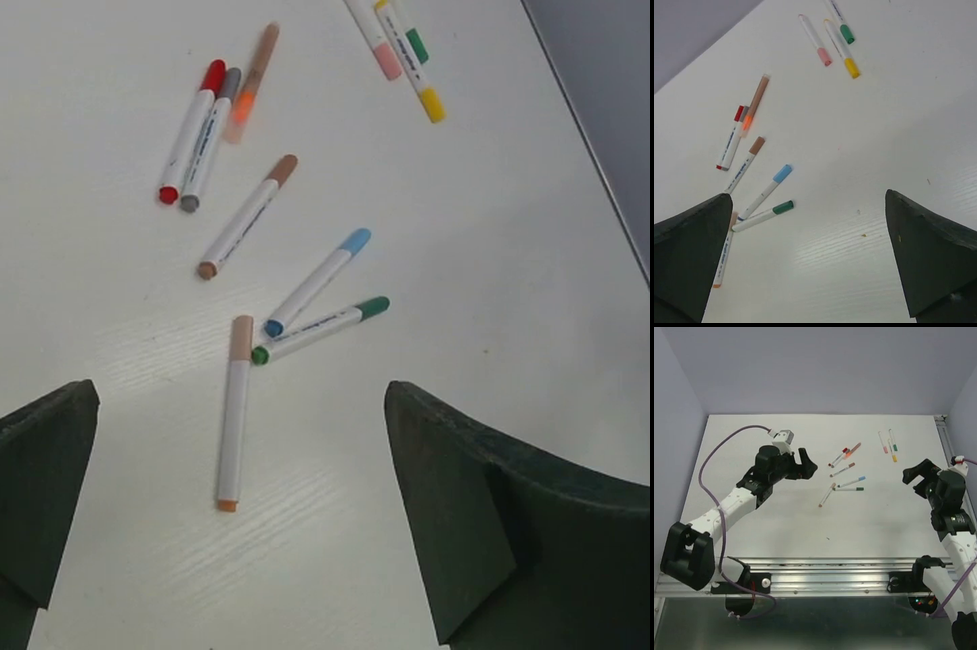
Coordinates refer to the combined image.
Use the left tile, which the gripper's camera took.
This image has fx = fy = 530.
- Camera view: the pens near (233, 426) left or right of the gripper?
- left
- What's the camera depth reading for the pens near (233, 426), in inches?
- roughly 13.1 in
